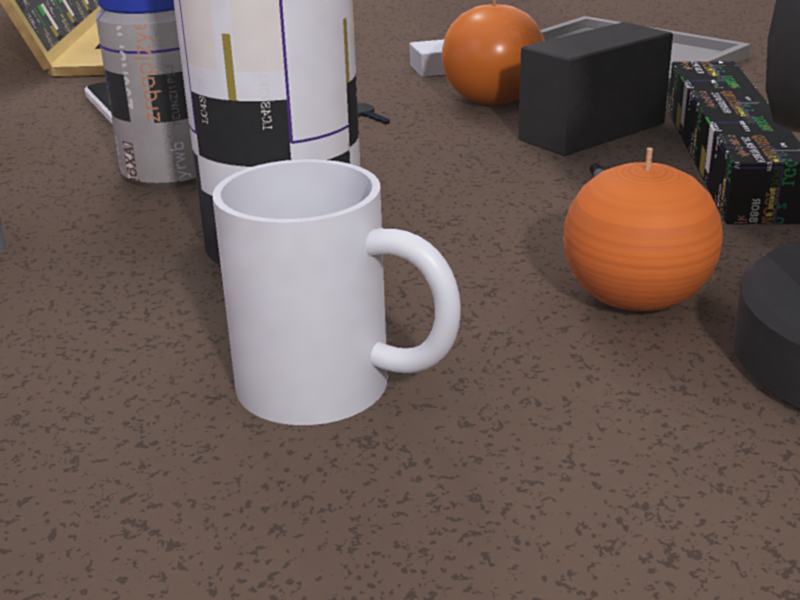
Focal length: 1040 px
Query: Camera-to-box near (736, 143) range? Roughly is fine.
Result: around 59 cm
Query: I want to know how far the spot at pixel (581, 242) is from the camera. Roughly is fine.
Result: around 47 cm
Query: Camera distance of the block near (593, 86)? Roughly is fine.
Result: around 68 cm
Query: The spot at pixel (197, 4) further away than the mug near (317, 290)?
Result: yes
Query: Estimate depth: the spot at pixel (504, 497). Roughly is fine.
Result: around 38 cm
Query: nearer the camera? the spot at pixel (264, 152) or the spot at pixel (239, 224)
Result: the spot at pixel (239, 224)
